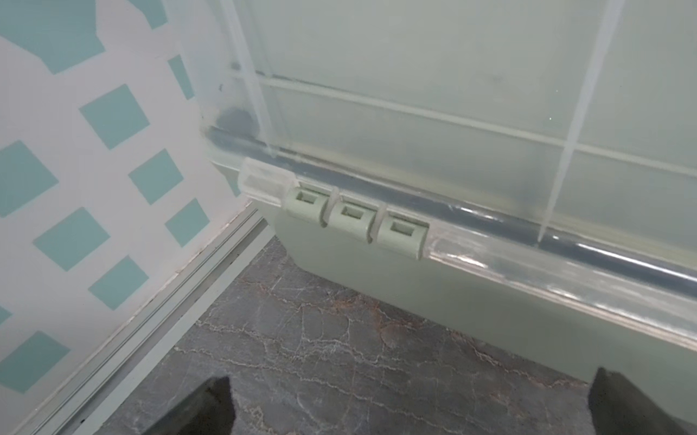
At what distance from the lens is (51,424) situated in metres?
0.241

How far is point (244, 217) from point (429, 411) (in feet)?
0.752

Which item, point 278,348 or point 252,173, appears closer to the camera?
point 252,173

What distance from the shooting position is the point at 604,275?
3.55 inches

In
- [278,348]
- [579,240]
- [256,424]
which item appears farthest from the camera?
[278,348]

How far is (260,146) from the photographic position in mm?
147

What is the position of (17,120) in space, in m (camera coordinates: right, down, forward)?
(-0.171, -0.049, 0.222)

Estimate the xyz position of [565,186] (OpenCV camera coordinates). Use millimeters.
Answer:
(64, -9, 98)

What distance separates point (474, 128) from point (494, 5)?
3.2 cm

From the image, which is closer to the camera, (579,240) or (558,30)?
(558,30)

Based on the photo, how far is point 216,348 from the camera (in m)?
0.240

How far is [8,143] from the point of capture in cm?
22.4

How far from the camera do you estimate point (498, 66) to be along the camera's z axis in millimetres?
86

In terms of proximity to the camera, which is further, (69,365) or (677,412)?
(69,365)

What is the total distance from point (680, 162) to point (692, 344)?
43 mm

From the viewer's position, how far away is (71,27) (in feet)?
0.732

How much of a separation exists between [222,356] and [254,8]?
0.187 metres

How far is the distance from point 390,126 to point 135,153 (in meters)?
0.224

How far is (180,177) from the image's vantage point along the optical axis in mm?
312

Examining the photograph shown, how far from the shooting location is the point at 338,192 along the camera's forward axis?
133 mm

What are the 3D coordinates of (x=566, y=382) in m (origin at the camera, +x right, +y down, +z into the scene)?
(0.118, 0.083, 0.185)

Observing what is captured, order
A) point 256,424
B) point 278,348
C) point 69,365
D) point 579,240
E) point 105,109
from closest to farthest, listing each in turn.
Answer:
point 579,240, point 256,424, point 278,348, point 105,109, point 69,365

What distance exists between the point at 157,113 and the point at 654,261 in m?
0.298
